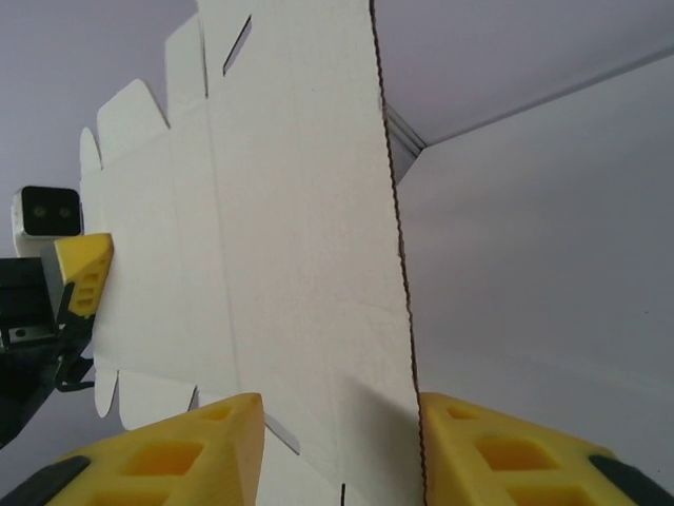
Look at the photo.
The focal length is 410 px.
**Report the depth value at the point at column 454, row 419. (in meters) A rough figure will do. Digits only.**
0.08

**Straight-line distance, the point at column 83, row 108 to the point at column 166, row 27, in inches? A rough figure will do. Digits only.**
8

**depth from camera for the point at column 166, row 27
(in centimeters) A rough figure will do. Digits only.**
73

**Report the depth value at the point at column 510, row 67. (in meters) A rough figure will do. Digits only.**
0.70

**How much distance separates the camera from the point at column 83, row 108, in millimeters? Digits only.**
680

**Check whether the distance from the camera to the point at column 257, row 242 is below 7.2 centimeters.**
No

